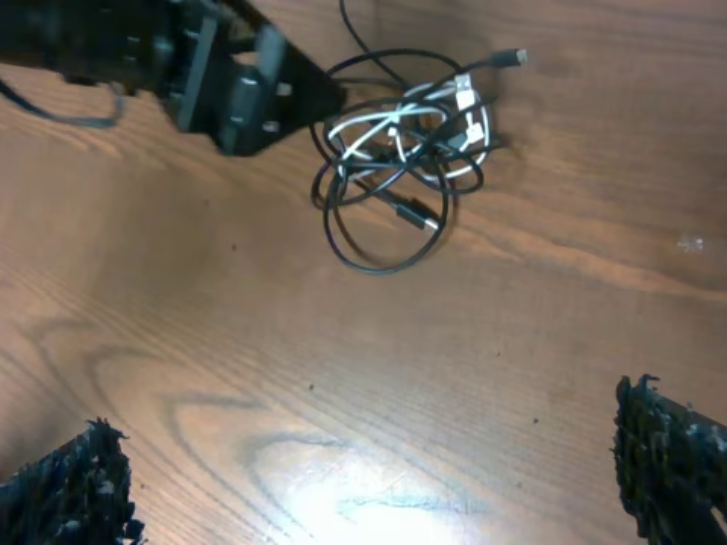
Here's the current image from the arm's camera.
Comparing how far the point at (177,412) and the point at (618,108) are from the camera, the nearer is the point at (618,108).
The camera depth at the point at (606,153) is 383 millimetres.
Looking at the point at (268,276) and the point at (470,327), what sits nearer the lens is the point at (470,327).
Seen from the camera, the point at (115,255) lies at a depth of 522 millimetres.
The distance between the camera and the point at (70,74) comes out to 230 millimetres.
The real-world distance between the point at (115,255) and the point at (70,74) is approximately 328 millimetres.
